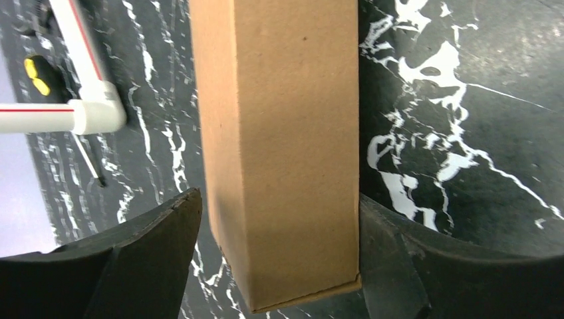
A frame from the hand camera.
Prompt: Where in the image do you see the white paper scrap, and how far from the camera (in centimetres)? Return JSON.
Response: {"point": null, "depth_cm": null}

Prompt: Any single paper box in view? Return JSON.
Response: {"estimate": true}

